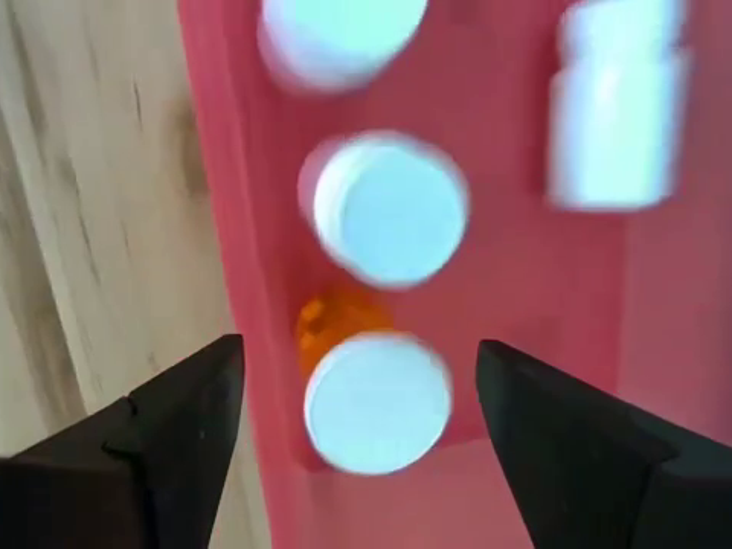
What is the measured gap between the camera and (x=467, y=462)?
0.813 ft

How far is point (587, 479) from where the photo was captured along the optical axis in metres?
0.073

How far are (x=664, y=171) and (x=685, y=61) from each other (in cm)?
5.8

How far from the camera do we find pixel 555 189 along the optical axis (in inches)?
8.39

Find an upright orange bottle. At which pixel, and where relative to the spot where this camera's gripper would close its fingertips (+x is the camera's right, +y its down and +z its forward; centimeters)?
(377,400), offset (0.3, 1.7, 3.8)

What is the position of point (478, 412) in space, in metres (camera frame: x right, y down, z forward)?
(0.053, 0.066, 0.240)

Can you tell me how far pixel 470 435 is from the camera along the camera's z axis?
0.799 ft

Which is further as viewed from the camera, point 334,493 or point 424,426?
point 334,493

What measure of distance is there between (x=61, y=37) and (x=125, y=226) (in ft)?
0.222

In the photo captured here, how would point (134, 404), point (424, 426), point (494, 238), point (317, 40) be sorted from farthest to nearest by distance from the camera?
point (494, 238), point (424, 426), point (317, 40), point (134, 404)

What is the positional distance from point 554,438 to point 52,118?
18.4cm

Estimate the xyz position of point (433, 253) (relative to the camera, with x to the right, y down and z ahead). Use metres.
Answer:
(0.018, -0.006, 0.135)

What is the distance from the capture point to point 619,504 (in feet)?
0.220

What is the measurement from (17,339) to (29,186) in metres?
0.061

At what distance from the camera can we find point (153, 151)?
0.581 ft

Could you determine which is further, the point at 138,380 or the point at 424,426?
the point at 138,380

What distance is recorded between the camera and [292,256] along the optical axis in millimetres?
200

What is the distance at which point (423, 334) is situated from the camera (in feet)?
0.730
